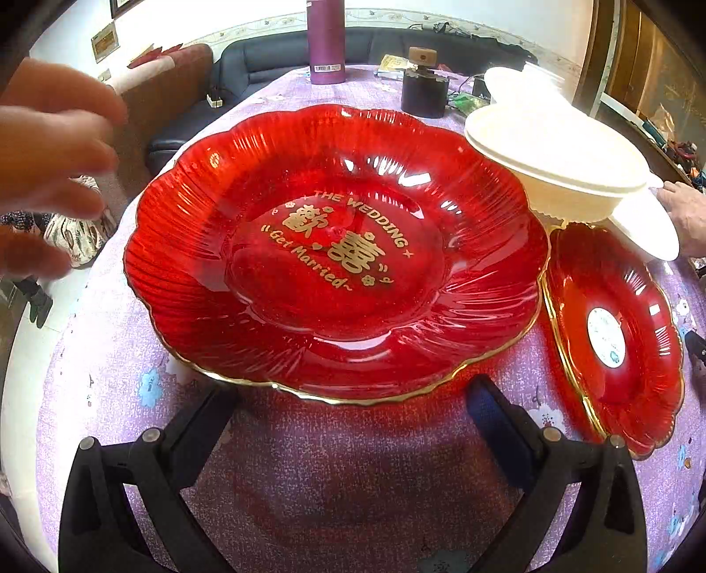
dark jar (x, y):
<423, 88>
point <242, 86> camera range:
100 centimeters.
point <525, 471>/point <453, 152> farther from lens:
Point <453, 152>.
